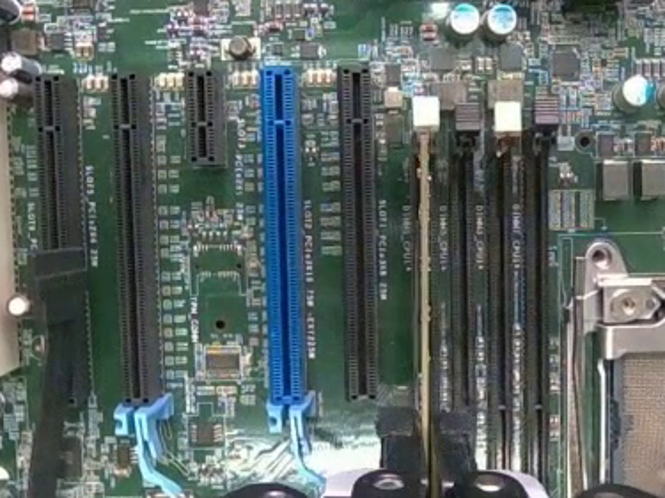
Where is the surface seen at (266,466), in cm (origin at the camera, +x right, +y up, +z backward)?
(-1.8, -6.2, -20.4)

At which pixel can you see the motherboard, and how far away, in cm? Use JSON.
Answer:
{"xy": [226, 22], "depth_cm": 19.3}

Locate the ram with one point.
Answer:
[431,447]

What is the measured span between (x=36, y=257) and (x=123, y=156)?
35mm

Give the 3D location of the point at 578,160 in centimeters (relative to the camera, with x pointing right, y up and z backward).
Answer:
(6.9, 2.5, -18.9)

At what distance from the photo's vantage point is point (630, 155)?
187mm

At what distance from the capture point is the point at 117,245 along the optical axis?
195 millimetres

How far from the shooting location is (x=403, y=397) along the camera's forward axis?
19.8 cm

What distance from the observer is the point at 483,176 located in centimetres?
19.0

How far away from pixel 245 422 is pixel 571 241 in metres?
0.105

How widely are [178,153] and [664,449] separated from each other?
0.524 feet

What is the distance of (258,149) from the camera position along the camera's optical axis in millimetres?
196

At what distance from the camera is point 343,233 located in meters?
0.194

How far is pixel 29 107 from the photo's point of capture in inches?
7.78

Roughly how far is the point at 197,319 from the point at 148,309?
0.045ft

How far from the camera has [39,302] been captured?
6.99 inches
